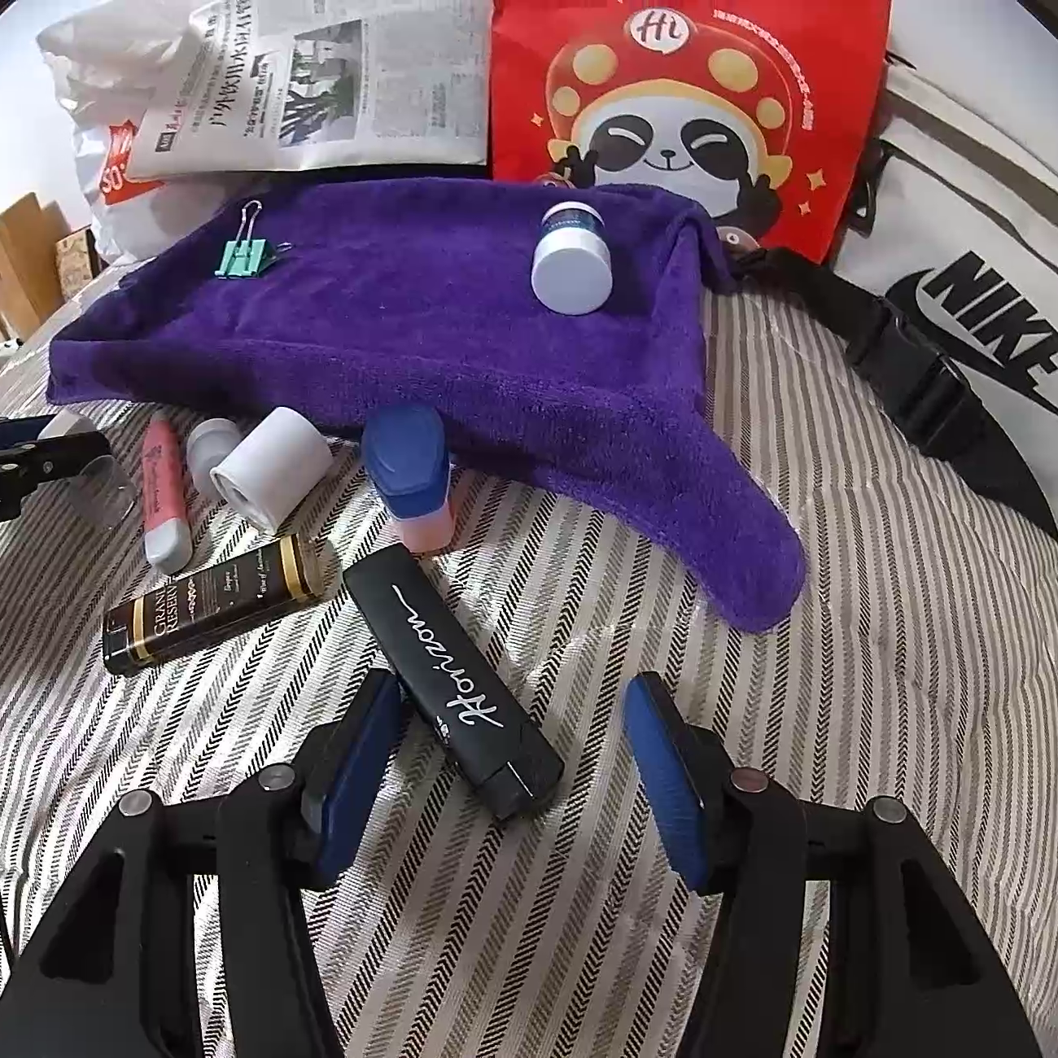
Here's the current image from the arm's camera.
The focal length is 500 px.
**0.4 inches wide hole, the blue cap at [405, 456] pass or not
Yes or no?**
No

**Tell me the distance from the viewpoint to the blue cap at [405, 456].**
Roughly 4.8 inches

